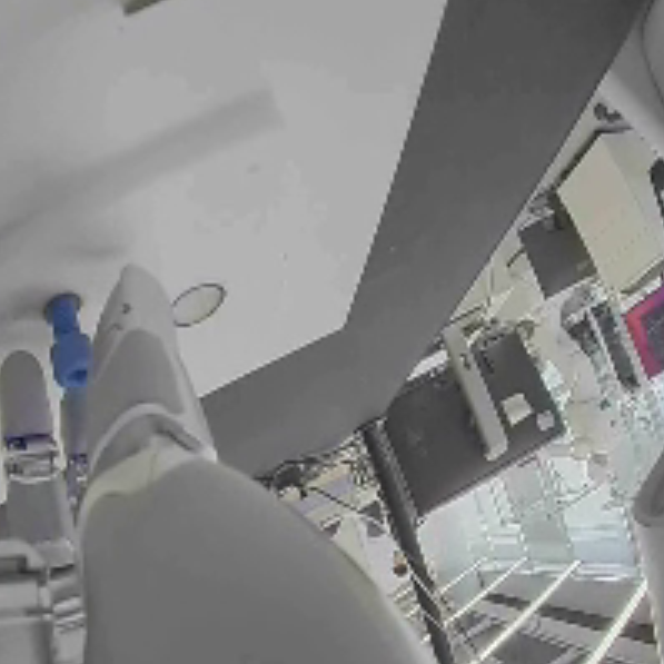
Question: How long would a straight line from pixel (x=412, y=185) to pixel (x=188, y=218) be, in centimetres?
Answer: It comes to 10.0 cm.

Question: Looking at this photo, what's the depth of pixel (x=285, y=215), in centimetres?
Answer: Roughly 15.5 cm.

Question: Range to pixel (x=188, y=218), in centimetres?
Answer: Maybe 12.7 cm.

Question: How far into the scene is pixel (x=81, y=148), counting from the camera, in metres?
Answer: Close to 0.087 m.

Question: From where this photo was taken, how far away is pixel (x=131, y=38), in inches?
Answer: I'd say 3.0 in.

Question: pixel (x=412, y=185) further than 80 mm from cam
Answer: Yes.

